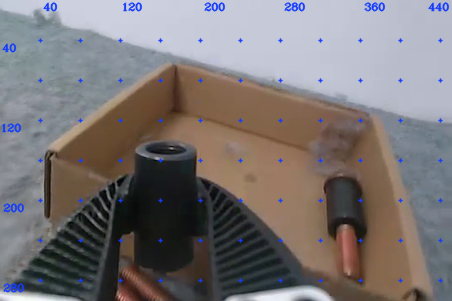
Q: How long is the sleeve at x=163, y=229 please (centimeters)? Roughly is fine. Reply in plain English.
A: Around 4 cm, longest side.
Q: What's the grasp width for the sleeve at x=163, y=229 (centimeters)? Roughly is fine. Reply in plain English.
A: roughly 2 cm
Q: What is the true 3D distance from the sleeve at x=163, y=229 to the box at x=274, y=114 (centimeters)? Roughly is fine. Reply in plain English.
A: About 22 cm apart.
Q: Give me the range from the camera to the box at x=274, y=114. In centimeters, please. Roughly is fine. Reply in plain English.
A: It's roughly 31 cm from the lens.
